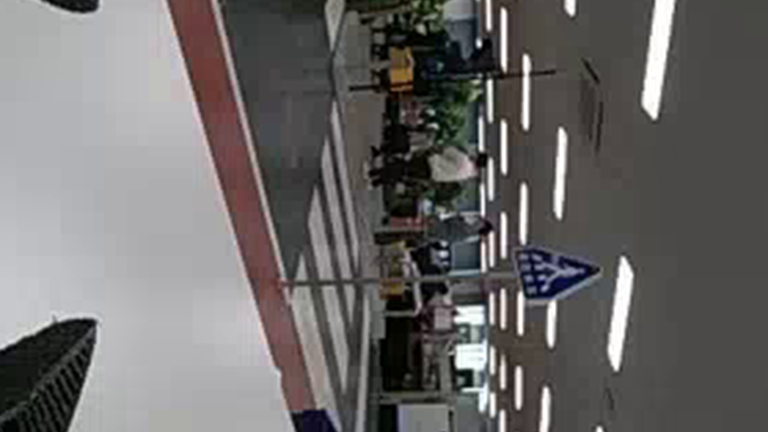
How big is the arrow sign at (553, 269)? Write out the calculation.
Physical size ≈ 40.8 cm
Opposite edges: (520, 279), (581, 261)
Size in the image = √((581 − 520)² + (279 − 261)²) = 64 px
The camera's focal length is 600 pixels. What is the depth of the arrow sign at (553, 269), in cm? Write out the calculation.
Distance = focal length × physical size ÷ size in the image = 600 × 40.8 ÷ 64 = 382.5 cm
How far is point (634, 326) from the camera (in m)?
5.017
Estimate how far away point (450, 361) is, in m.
7.742
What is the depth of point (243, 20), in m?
3.615
